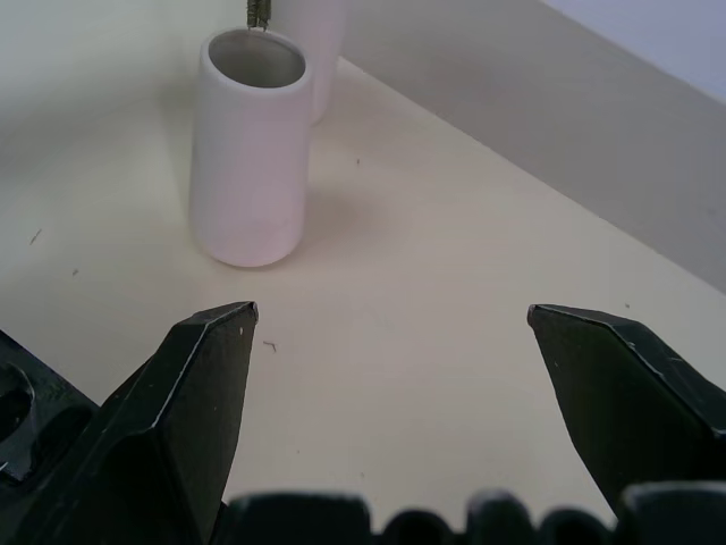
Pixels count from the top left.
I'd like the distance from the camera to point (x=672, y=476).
Approximately 63 mm
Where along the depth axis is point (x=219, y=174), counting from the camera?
Approximately 256 mm
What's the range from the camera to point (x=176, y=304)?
Approximately 293 mm
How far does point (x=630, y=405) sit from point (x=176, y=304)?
Approximately 276 mm
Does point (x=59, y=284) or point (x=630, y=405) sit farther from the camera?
Point (x=59, y=284)
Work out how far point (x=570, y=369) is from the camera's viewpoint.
Approximately 88 mm
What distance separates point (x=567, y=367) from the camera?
Approximately 89 mm
